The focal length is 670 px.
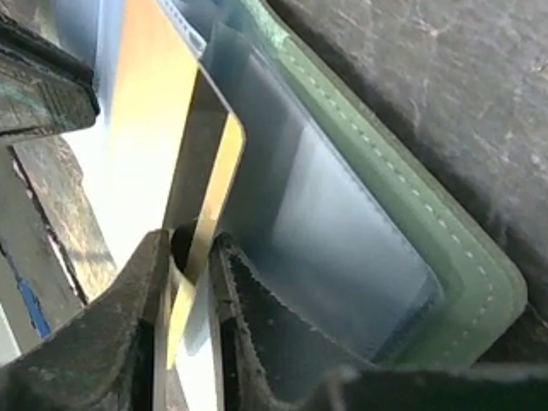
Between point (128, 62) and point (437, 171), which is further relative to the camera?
point (128, 62)

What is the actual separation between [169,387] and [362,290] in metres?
0.11

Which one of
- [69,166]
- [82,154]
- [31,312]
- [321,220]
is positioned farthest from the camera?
[31,312]

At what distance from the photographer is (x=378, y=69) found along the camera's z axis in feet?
0.36

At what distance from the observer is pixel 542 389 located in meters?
0.04

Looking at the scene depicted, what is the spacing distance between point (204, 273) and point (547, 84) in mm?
85

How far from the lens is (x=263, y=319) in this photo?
0.10 meters

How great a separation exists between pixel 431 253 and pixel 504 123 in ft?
0.07

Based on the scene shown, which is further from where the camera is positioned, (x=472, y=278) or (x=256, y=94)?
(x=256, y=94)

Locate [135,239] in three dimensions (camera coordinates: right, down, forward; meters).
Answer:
(-0.036, 0.009, 0.173)

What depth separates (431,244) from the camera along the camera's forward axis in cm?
10.3

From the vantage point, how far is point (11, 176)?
1.007ft

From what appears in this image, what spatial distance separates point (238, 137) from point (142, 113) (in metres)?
0.04

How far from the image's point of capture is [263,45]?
0.406 feet

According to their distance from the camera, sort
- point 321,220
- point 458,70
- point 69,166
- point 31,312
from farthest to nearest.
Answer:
point 31,312 > point 69,166 > point 321,220 > point 458,70

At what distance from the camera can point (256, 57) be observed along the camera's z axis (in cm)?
12.6

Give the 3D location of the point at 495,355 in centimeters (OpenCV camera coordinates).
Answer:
(3.2, 2.2, 10.4)

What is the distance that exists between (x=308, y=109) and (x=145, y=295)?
4.2 cm

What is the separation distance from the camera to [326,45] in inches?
4.60

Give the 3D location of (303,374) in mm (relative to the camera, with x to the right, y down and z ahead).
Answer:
(3, 19, 76)

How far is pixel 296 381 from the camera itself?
73 mm

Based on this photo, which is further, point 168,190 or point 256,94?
point 168,190

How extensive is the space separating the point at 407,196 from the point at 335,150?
16 millimetres
